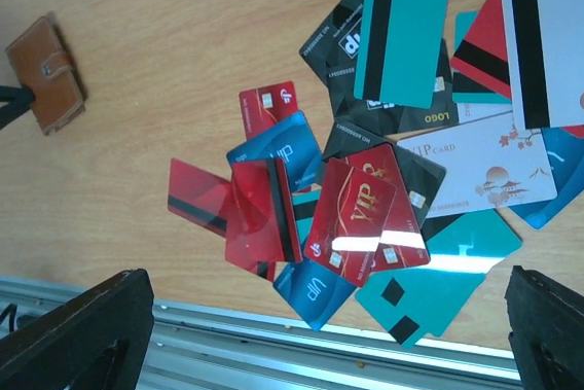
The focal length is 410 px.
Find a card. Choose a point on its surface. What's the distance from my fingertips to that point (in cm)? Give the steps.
Where the fingertips would meet: at (328, 290), depth ~ 9.5 cm
Card: at (405, 1), depth ~ 25.3 cm
Ahead = object depth - fingertip depth = 25.3 - 9.5 = 15.8 cm
Right of the fingertips ~ 4.9 cm
Down from the fingertips ~ -12.5 cm
Total distance = sqrt(ahead**2 + right**2 + down**2) = sqrt(15.8**2 + 4.9**2 + (-12.5)**2) = 20.7 cm
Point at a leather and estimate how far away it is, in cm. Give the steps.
Pixel: (39, 60)
Edge pixels: (26, 29), (68, 121)
Apparent size = sqrt((68 - 26)**2 + (121 - 29)**2) = 101 px
Physical size ~ 11.1 cm
Distance from the camera = focal length * physical size / apparent size = 410 * 11.1 / 101 = 45.1 cm
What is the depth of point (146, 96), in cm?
38.0
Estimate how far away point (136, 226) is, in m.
0.42
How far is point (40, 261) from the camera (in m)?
0.52
